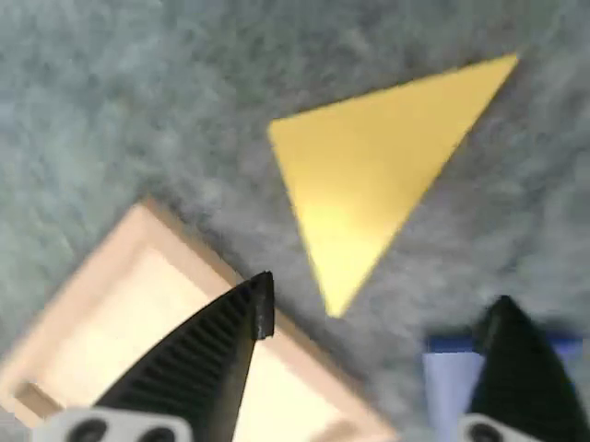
Report the depth value at the yellow triangle at (377, 185). Use m. 0.123 m
depth of the spot at pixel (347, 216)
Use m. 0.128 m
Is it the spot at pixel (189, 312) or the spot at pixel (525, 382) that's farther from the camera? the spot at pixel (189, 312)
From the camera's point of view, is the spot at pixel (151, 389) or the spot at pixel (345, 51) farther away? the spot at pixel (345, 51)
What is the direct line distance between the yellow triangle at (377, 185) and the spot at pixel (347, 216), in m? 0.013 m
Measured from the camera, is the spot at pixel (264, 234) farther than the spot at pixel (19, 325)? (yes/no) no
